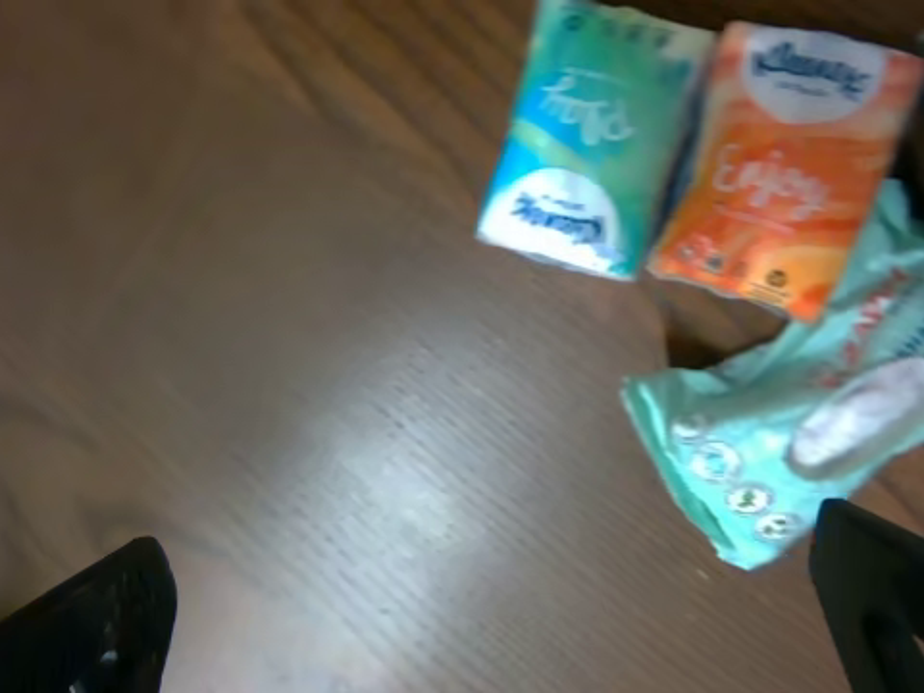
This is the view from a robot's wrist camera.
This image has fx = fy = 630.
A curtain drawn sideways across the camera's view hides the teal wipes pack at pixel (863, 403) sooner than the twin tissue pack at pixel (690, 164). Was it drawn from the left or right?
right
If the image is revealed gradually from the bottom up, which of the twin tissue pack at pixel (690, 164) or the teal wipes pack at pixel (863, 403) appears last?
the twin tissue pack
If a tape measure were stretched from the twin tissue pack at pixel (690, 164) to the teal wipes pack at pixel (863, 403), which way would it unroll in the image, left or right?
right
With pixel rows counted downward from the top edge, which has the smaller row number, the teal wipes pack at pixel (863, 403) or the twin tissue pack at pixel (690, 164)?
the twin tissue pack
